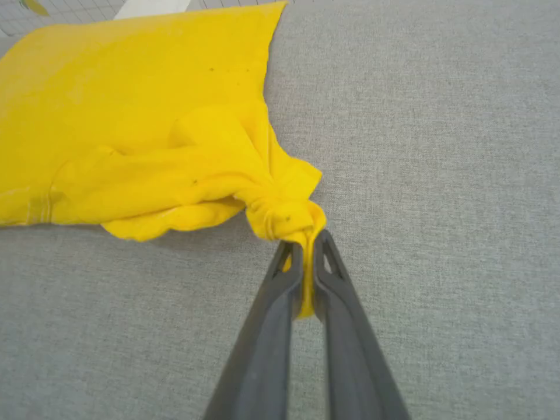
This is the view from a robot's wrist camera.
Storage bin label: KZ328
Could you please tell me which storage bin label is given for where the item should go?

The storage bin label given is KZ328.

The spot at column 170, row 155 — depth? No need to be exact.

162 millimetres

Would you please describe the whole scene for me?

A dark gray gripper reaches in from the bottom of the view and pinches part of a bright yellow piece of cloth. The cloth is partly spread out and partly bunched up on a plain gray surface. At the top left, there is a small glimpse of a white strip and a pale patterned area.

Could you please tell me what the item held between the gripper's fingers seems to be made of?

It seems to be made of soft fabric.

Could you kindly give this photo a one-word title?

Grasp

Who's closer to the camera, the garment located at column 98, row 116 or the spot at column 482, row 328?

the spot at column 482, row 328

